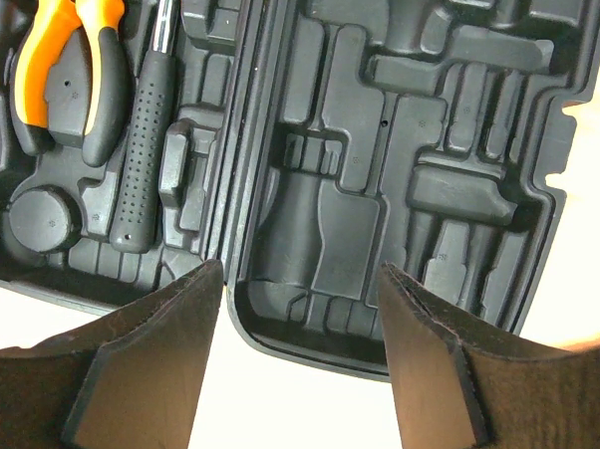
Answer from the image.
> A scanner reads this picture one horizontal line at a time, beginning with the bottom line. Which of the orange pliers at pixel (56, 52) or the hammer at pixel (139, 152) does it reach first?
The hammer
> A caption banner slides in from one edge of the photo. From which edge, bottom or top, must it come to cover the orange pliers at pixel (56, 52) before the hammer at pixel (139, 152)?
Top
